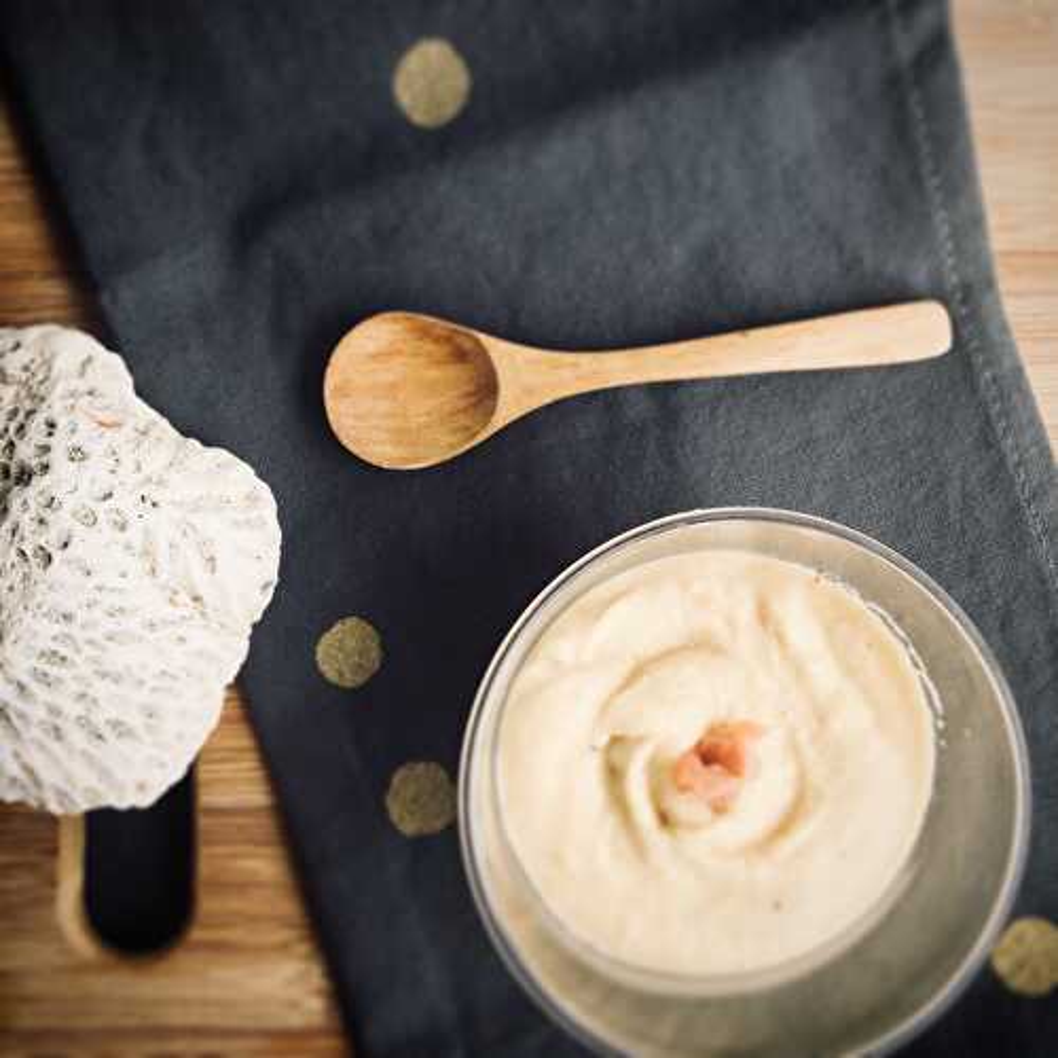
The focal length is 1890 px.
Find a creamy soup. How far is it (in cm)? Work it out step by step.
Location: (714, 762)
Opposite edges: (519, 855), (917, 669)
Span in pixels = sqrt((917 - 519)^2 + (855 - 669)^2) = 439 px
Actual span ≈ 8.3 cm
Depth = focal length * actual span / span in pixels = 1890 * 8.3 / 439 = 35.7 cm
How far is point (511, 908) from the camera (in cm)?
36.4
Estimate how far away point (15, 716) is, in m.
0.38
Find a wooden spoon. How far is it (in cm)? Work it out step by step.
Location: (506, 381)
Opposite edges: (324, 403), (951, 326)
Span in pixels = sqrt((951 - 324)^2 + (403 - 326)^2) = 632 px
Actual span ≈ 13.3 cm
Depth = focal length * actual span / span in pixels = 1890 * 13.3 / 632 = 39.8 cm
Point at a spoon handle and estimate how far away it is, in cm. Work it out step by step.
Location: (756, 352)
Opposite edges: (523, 377), (951, 326)
Span in pixels = sqrt((951 - 523)^2 + (377 - 326)^2) = 431 px
Actual span ≈ 9.0 cm
Depth = focal length * actual span / span in pixels = 1890 * 9.0 / 431 = 39.5 cm
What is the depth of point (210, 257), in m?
0.41
